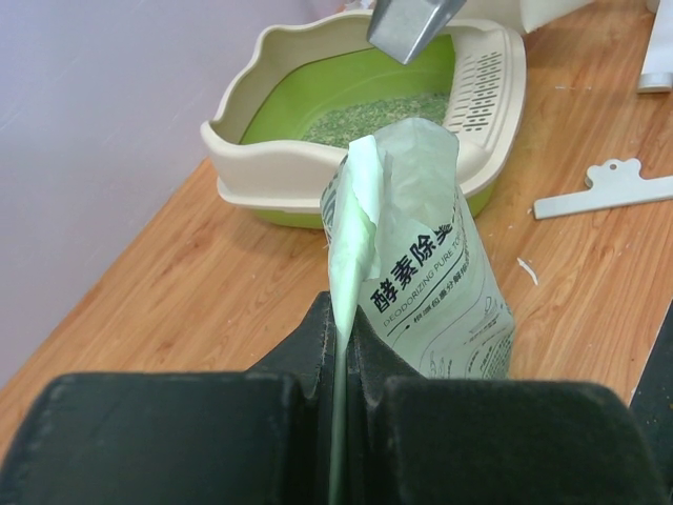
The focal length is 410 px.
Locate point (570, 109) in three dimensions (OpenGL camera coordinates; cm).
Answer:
(26.6, 17.1, -47.6)

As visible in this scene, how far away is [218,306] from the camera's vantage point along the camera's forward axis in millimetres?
531

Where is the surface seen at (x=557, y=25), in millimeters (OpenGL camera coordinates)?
(298, 320, -563)

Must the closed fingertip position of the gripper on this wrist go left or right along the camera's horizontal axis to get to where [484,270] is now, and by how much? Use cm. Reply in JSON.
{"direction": "right", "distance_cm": 7.4}

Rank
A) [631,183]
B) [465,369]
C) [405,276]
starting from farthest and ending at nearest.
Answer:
[631,183] > [465,369] > [405,276]

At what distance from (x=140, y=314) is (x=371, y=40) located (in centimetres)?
47.2

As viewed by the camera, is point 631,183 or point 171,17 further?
point 171,17

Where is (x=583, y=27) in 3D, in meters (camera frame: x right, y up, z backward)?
(0.320, 0.305, -0.541)

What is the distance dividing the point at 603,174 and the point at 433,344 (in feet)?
1.021

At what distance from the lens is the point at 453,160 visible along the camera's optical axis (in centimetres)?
20.7

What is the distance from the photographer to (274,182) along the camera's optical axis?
44.4 centimetres

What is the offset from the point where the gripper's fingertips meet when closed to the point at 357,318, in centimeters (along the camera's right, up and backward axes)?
(0.5, 0.1, 3.0)

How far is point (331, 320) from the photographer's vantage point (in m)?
0.116

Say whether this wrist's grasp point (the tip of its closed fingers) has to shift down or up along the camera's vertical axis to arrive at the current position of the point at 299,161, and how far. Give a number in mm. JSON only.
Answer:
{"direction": "up", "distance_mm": 112}

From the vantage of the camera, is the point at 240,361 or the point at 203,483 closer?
the point at 203,483

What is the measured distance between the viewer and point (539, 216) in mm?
411

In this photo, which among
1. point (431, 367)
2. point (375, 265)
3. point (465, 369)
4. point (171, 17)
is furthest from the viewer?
point (171, 17)

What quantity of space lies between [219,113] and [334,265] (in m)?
0.444

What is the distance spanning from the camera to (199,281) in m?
0.573

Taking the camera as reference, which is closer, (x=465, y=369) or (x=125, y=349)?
(x=465, y=369)

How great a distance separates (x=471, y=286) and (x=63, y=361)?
63.4 centimetres

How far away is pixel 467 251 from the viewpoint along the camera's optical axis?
192 mm

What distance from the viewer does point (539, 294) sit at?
375 millimetres

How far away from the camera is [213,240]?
1.997ft

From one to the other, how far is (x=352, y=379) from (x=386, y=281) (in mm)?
83

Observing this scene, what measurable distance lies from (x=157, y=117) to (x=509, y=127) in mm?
550

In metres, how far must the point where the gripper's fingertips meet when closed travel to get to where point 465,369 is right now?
0.117
